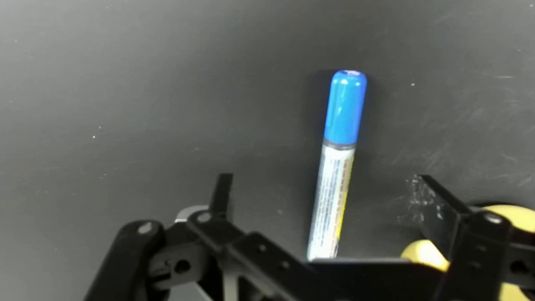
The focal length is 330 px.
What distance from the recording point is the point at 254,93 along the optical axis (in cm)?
18.2

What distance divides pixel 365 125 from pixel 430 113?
0.120 ft

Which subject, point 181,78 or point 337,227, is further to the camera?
point 337,227

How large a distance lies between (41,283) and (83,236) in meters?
0.06

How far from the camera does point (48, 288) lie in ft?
0.81

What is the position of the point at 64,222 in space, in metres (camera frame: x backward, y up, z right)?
(-0.220, -0.048, -0.134)

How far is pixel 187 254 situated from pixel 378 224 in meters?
0.15

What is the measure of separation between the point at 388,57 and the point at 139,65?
0.13 metres

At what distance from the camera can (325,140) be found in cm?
18.6

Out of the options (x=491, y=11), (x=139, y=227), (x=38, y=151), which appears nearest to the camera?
(x=139, y=227)

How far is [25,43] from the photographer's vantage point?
6.63 inches

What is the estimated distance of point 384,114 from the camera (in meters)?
0.19

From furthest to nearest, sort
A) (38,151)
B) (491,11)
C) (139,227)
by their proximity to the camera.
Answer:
(38,151)
(491,11)
(139,227)

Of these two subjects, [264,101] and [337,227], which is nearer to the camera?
[264,101]

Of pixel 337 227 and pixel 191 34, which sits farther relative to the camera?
pixel 337 227

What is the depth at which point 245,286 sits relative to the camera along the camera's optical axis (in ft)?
0.33

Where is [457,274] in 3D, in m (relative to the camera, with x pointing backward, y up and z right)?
(-0.081, -0.030, 0.045)

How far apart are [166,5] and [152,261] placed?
0.12 meters

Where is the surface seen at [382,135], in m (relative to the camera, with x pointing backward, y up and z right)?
(-0.195, 0.008, 0.067)

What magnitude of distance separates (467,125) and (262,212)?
132 mm

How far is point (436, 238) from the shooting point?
0.461ft

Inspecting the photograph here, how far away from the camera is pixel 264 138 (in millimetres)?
194

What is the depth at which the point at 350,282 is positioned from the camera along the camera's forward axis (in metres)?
0.09
